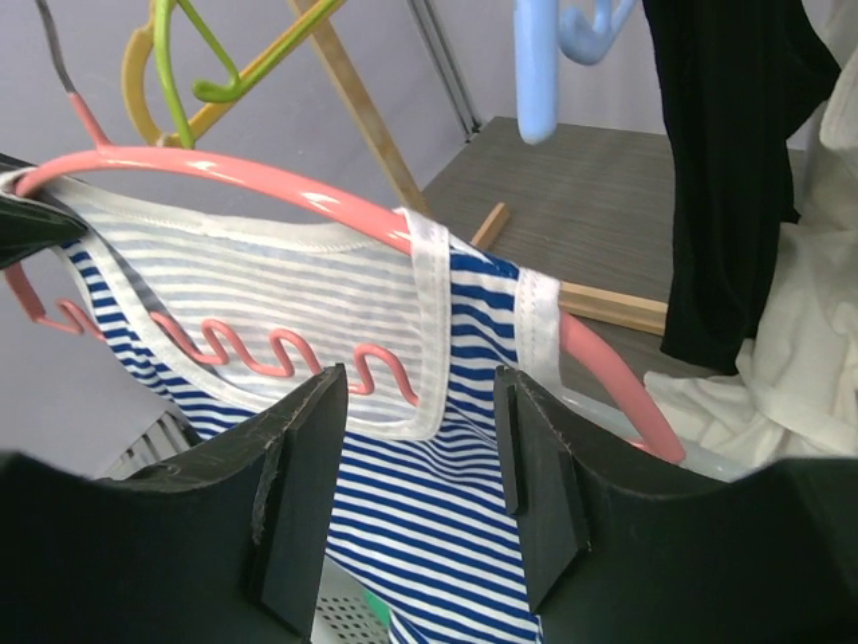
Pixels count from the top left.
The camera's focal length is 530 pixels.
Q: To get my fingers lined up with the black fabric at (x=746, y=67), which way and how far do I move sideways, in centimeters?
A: 14.5 cm right
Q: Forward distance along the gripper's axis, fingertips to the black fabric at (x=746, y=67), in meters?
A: 0.158 m
